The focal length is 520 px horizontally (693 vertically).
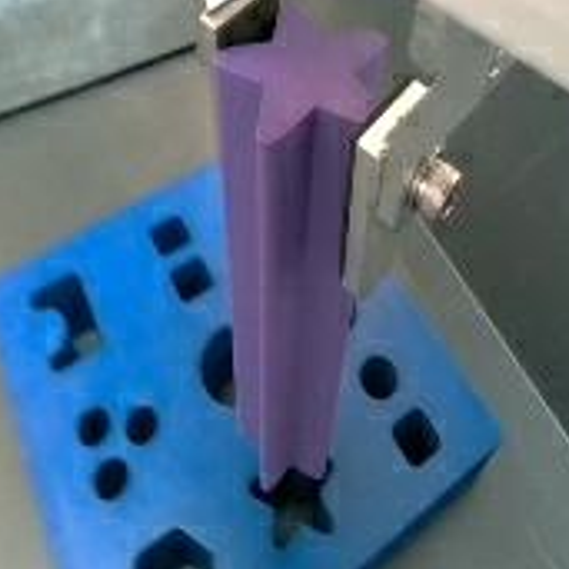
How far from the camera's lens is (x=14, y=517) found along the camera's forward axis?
11.79 inches

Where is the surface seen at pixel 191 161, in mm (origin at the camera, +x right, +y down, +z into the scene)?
(-79, -79, 445)

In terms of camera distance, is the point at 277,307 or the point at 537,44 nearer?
the point at 537,44

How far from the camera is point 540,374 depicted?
35.1cm

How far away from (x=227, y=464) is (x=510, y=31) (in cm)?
22.6

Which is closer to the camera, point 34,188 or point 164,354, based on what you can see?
point 164,354

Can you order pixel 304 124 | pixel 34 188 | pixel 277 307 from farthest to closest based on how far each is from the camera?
pixel 34 188
pixel 277 307
pixel 304 124

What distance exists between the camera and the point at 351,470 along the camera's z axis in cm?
27.1

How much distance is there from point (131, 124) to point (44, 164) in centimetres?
7.8

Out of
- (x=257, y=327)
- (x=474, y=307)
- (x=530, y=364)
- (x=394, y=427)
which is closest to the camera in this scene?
(x=257, y=327)

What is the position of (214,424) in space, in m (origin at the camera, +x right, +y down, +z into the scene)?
(-0.038, 0.057, 0.281)

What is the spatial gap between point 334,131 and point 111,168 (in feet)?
1.184

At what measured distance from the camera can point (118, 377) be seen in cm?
29.2

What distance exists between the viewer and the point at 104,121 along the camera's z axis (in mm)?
465

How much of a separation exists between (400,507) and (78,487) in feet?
0.544

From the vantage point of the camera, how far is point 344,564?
249 millimetres

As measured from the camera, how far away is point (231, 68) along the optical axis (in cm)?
12.0

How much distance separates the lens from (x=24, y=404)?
28.1 cm

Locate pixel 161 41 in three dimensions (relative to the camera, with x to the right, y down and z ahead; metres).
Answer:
(-0.119, -0.176, 0.505)

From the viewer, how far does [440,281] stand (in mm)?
397

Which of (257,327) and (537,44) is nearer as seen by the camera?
(537,44)

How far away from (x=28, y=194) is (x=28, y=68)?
0.337 feet

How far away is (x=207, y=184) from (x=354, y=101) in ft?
0.856
